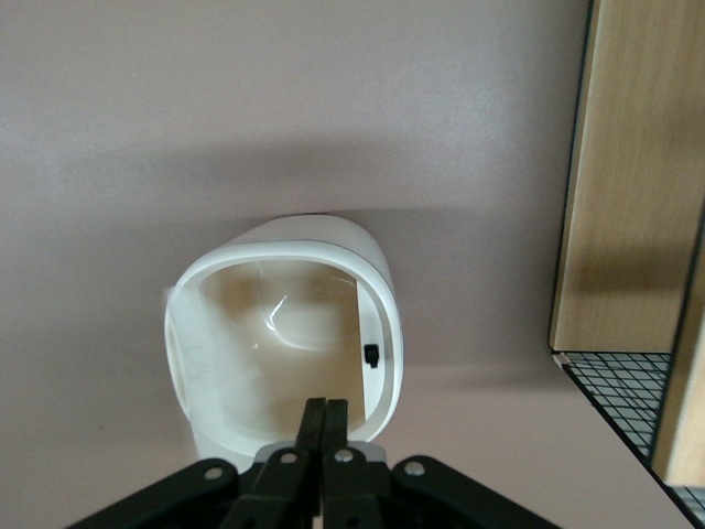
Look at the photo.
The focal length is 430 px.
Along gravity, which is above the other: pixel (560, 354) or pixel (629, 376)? pixel (629, 376)
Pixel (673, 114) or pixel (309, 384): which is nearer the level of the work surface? pixel (673, 114)
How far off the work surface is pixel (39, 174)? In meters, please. 0.000
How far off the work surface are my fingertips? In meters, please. 0.208
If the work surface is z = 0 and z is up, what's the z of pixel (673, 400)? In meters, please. 0.155
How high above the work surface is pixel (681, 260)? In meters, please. 0.016
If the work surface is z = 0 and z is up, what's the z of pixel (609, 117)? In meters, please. 0.016
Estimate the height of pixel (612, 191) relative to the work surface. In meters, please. 0.016
